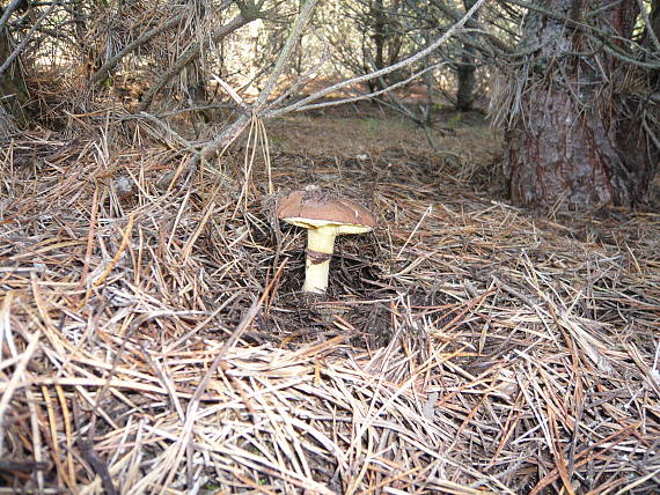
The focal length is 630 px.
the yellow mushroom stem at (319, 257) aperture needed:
21 millimetres
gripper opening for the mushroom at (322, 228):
84 millimetres
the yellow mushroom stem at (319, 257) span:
61 millimetres
